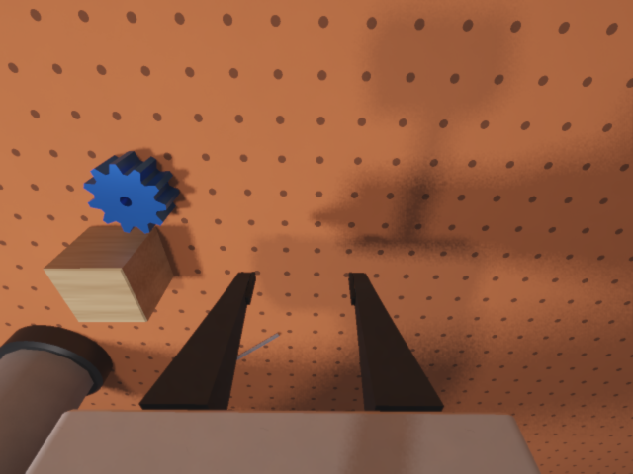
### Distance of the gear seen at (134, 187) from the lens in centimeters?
17.7

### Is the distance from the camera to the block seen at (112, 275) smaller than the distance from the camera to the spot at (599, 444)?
yep

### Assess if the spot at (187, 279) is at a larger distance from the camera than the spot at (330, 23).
yep

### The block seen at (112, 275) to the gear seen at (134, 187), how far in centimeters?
5.3

